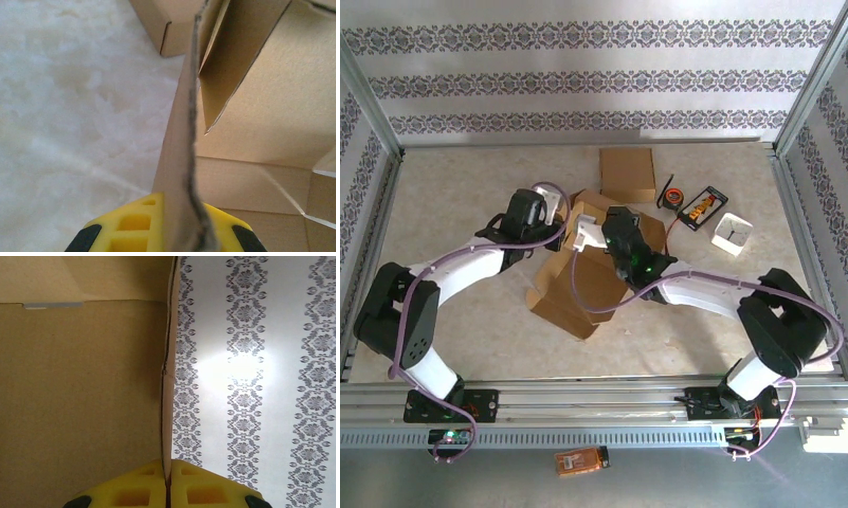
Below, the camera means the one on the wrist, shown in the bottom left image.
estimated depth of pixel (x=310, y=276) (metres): 0.385
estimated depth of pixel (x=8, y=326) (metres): 0.146
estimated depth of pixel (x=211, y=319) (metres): 0.456
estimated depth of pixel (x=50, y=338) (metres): 0.141
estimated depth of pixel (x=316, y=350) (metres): 0.419
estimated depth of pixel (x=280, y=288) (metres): 0.405
